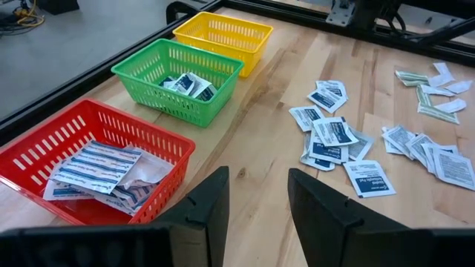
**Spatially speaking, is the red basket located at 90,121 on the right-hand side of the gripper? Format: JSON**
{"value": false}

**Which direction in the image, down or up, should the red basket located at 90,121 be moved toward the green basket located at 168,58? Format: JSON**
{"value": "up"}

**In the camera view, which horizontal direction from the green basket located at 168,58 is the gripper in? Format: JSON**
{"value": "right"}

